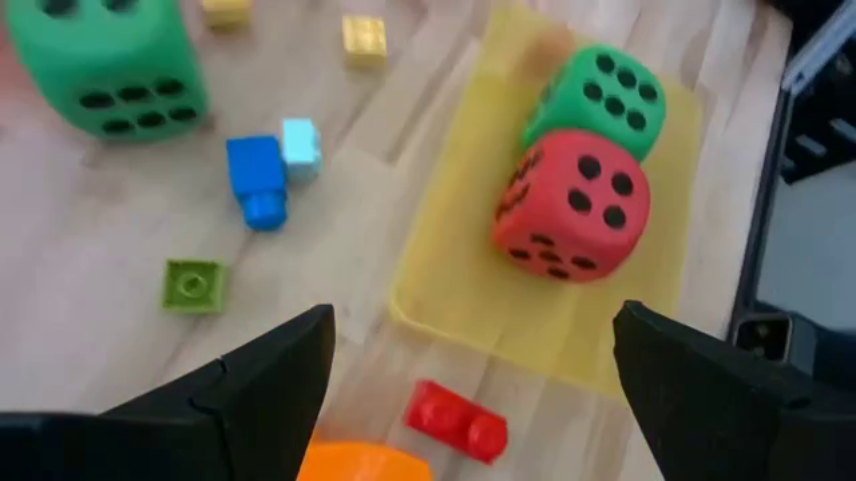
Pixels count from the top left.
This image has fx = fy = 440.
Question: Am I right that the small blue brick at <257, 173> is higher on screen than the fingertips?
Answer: yes

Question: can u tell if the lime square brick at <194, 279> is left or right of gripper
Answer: left

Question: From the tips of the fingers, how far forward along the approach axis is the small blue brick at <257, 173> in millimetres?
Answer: 180 millimetres

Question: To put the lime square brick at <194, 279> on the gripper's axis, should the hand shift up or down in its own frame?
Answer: down

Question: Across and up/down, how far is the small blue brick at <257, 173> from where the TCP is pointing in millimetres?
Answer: 123 millimetres left and 4 millimetres up

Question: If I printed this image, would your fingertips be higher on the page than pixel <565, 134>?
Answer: no

